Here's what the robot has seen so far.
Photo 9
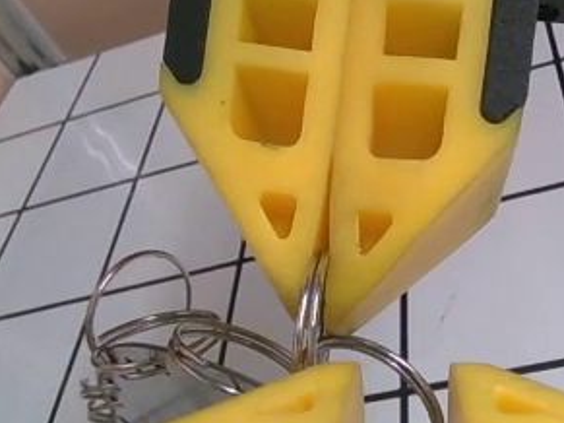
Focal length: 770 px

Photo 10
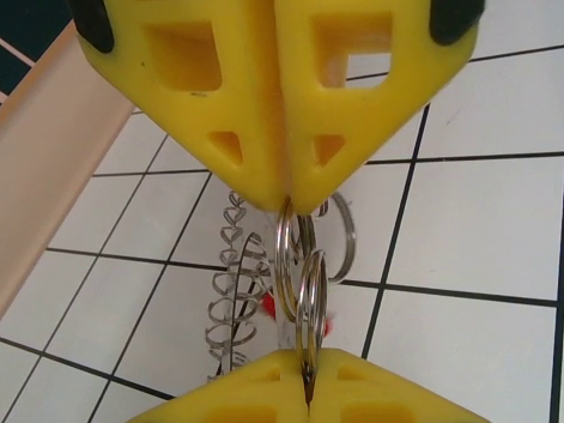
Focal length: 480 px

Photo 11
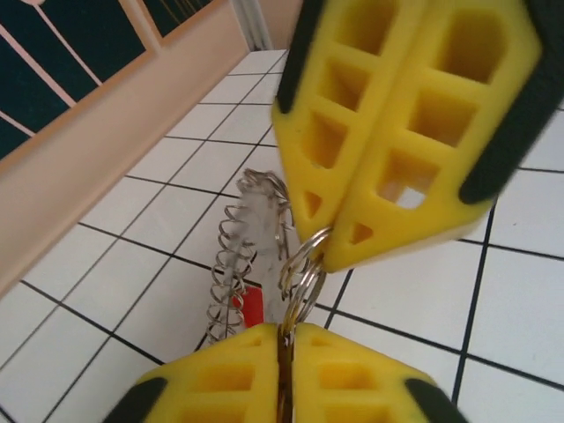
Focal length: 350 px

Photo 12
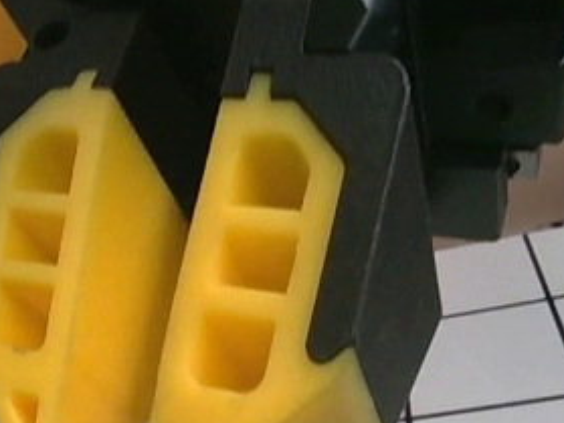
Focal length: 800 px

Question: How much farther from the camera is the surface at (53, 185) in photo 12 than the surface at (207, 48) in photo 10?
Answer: 1.9 inches.

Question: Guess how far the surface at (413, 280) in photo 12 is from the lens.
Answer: 4.8 inches.

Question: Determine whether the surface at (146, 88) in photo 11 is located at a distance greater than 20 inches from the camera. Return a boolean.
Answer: True

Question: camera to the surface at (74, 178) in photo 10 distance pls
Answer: 23.2 inches.

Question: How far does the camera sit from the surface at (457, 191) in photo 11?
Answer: 2.5 inches.

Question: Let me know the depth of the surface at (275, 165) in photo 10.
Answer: 3.0 inches.

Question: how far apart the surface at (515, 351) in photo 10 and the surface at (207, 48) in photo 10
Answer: 9.0 inches.

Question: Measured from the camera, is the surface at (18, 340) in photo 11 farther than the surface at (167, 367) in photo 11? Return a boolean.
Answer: True

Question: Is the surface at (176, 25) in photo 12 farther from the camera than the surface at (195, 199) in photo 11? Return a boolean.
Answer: False

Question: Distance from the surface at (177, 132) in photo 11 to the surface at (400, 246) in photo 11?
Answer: 22.8 inches.

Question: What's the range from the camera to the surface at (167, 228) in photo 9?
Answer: 20.0 inches.

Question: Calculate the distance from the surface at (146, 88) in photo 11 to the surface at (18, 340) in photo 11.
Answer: 16.7 inches.

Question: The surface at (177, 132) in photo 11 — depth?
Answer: 23.5 inches.

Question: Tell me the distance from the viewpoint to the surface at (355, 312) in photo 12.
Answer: 3.9 inches.

